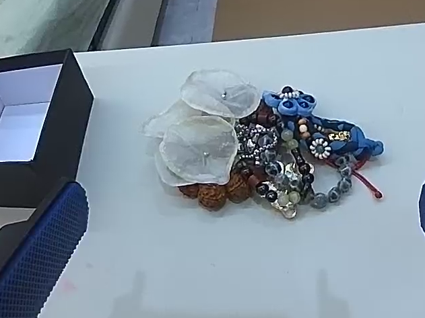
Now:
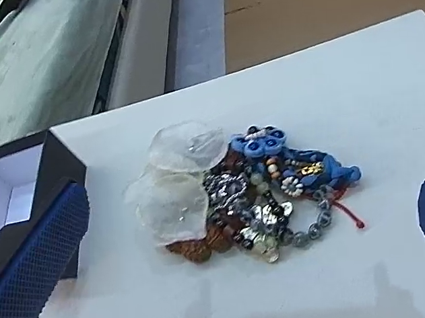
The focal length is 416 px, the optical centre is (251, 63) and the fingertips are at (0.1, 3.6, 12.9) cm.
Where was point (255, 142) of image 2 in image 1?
[290, 101]
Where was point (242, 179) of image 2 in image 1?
[274, 132]
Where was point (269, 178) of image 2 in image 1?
[299, 137]
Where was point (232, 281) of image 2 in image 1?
[246, 232]
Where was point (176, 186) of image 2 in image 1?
[206, 128]
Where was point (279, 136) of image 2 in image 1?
[310, 101]
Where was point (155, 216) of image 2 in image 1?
[179, 154]
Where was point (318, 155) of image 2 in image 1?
[345, 125]
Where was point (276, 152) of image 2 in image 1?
[307, 114]
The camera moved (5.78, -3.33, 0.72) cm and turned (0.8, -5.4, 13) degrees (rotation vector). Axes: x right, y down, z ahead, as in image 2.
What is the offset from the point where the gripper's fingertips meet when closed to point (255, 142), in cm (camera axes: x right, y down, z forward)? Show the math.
Match in image 1: (290, 101)
Lens distortion: small
With the camera's turn undone = (290, 101) rotated by (-0.8, 5.4, -13) degrees = (338, 93)
Shift in x = 338 - 255 = 83 px
Pixels from centre = 338 - 251 = 87 px
Depth = (focal length * move right - pixels from centre * move ahead) / shift = (416 * 5.78 - 87 * 0.72) / 83 = (2404.48 - 62.64) / 83 = 2341.84 / 83 = 28.2 cm
Right of the camera = (x - centre x) * depth / focal length = (255 - 251) * 28.2 / 416 = 0.3 cm
Down from the camera = (y - centre y) * depth / focal length = (142 - 63) * 28.2 / 416 = 5.4 cm
From the fingertips = (right, down, depth) - fingertips = (0.3, 5.4, 28.2) - (0.1, 3.6, 12.9) = (0.2, 1.8, 15.3) cm
Is that point where the fingertips would close? no
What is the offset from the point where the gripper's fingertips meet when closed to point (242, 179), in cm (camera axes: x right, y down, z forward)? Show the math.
Match in image 1: (274, 132)
Lens distortion: small
With the camera's turn undone = (274, 132) rotated by (-0.8, 5.4, -13) degrees = (329, 127)
Shift in x = 329 - 242 = 87 px
Pixels from centre = 329 - 251 = 78 px
Depth = (focal length * move right - pixels from centre * move ahead) / shift = (416 * 5.78 - 78 * 0.72) / 87 = (2404.48 - 56.16) / 87 = 2348.32 / 87 = 27.0 cm
Right of the camera ~ -0.6 cm
Down from the camera ~ 7.7 cm
From the fingertips = (right, down, depth) - fingertips = (-0.6, 7.7, 27.0) - (0.1, 3.6, 12.9) = (-0.7, 4.1, 14.1) cm
Is that point where the fingertips would close? no
